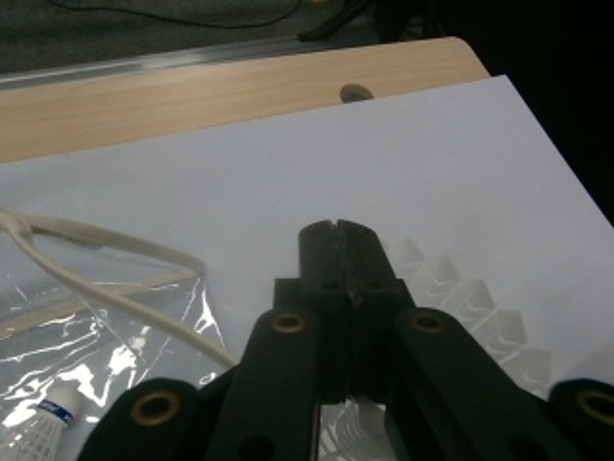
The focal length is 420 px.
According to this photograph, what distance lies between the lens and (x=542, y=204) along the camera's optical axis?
0.539 meters

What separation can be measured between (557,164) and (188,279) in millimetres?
512

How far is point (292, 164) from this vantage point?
454mm

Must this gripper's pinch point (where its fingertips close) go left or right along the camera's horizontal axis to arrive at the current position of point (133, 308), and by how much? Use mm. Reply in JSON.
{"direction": "left", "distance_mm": 79}

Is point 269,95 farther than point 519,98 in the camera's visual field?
No

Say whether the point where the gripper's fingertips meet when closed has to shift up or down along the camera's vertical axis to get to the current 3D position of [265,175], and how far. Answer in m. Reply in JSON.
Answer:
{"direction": "up", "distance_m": 0.065}

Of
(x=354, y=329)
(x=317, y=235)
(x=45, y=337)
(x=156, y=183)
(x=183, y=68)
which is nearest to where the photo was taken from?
(x=354, y=329)

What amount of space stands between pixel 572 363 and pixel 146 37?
4.492ft

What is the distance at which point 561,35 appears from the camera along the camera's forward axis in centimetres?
98.0

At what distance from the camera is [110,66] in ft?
3.888

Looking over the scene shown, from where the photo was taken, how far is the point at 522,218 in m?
0.520

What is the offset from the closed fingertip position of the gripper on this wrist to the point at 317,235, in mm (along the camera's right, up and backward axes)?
(-3, 6, -1)

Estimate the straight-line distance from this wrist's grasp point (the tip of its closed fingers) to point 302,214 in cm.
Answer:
32.1

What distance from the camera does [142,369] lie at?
1.084 ft

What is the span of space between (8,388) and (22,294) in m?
0.073

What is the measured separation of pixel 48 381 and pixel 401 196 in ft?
1.254

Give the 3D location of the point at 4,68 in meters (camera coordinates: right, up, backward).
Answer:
(-0.830, 0.445, -1.108)

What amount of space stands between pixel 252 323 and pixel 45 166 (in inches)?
9.47

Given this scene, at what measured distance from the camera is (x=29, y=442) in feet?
0.936

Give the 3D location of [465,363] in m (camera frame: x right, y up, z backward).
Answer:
(0.023, -0.020, -0.062)

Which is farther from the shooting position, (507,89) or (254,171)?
(507,89)

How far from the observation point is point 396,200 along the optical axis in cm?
47.5

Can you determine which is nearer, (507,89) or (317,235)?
(317,235)

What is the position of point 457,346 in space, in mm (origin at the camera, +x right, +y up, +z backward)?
(24, -18, -66)

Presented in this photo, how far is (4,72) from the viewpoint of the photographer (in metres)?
1.103

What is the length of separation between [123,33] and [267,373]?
4.824 feet

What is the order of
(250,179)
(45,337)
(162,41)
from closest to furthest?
1. (45,337)
2. (250,179)
3. (162,41)
